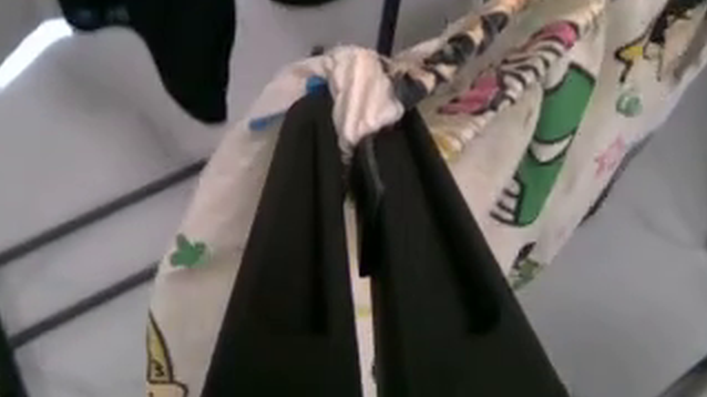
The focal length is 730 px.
How much distance lies between the point at (72, 156) and the point at (583, 311), point to point? [inches] A rough figure will do. Answer: Roughly 35 inches
Looking at this photo, what's the depth of the point at (116, 251)? [inches] A rough figure will do. Answer: Roughly 46 inches
Of the two, the point at (72, 156) and the point at (41, 382), which one is farther back? Answer: The point at (72, 156)
How far is the point at (83, 247) from me, looking through this camera? [inches] A rough figure will do. Answer: Roughly 46 inches
